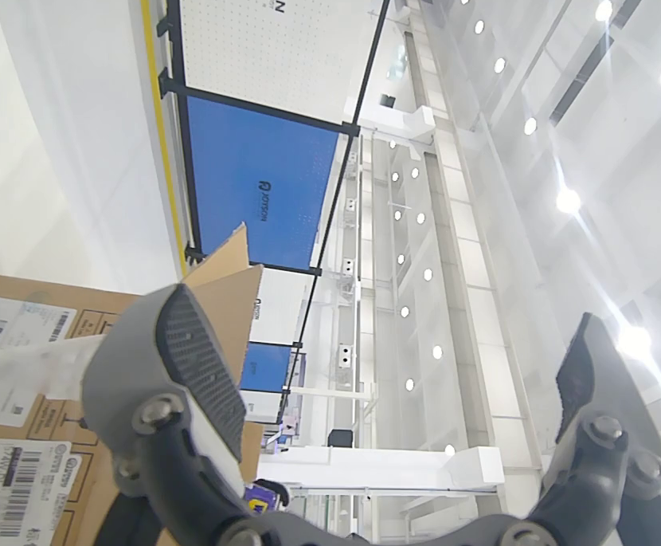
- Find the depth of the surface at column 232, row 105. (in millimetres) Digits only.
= 2441
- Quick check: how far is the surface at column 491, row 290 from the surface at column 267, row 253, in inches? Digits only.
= 162.2
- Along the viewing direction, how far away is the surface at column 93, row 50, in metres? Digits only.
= 1.647
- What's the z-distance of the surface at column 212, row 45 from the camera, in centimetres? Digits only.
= 220.3
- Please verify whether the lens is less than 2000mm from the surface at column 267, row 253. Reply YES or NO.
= NO
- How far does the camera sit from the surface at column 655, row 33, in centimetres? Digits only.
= 375.3
